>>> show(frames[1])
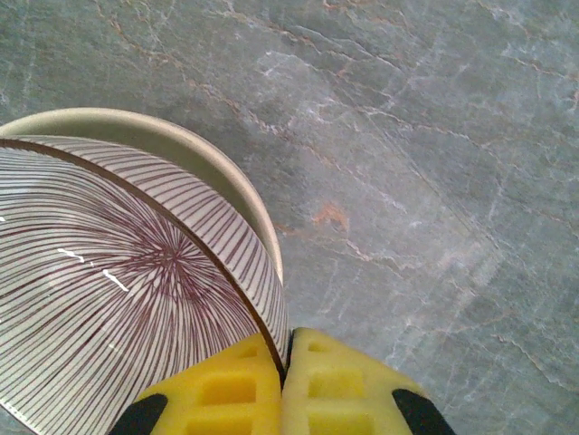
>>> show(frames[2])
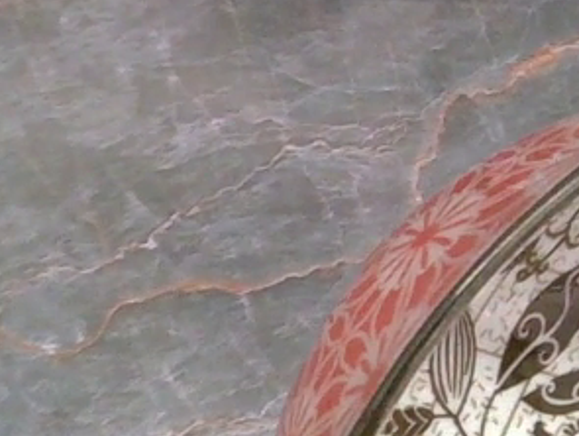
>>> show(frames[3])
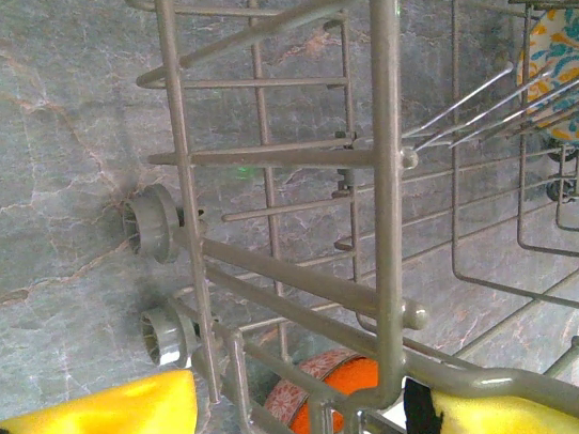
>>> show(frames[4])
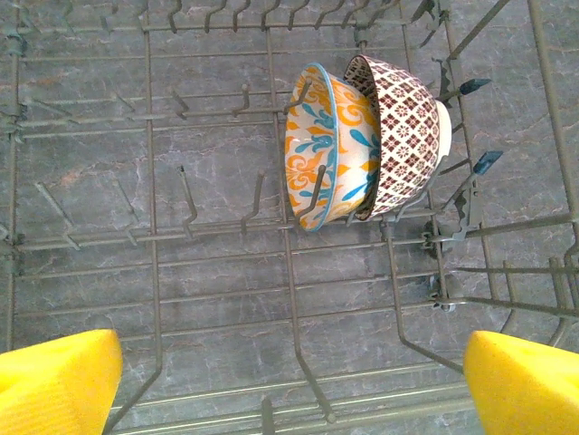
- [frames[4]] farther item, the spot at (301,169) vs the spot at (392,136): The spot at (301,169).
